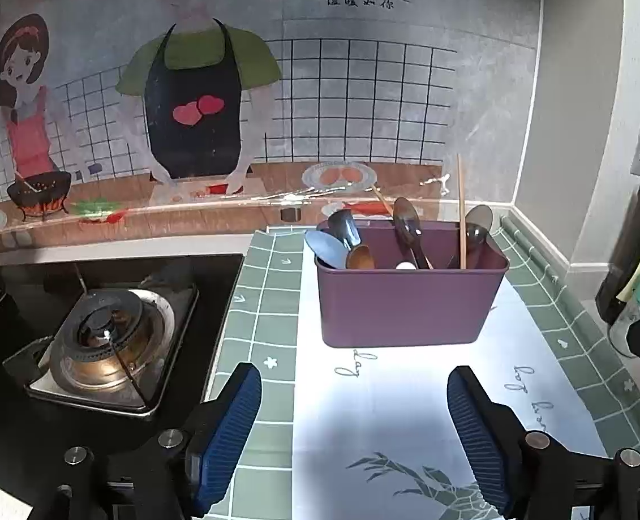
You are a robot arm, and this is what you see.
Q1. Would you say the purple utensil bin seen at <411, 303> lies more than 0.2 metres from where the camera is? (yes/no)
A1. Yes

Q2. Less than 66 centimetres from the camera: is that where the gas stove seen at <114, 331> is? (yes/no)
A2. Yes

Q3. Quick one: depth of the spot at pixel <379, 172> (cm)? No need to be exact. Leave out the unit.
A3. 54

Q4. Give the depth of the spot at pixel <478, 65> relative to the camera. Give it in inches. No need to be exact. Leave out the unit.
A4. 17

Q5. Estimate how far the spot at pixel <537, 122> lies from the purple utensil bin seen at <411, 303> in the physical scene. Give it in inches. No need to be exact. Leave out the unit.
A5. 16

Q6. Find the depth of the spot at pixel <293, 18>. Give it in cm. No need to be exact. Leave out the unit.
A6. 41

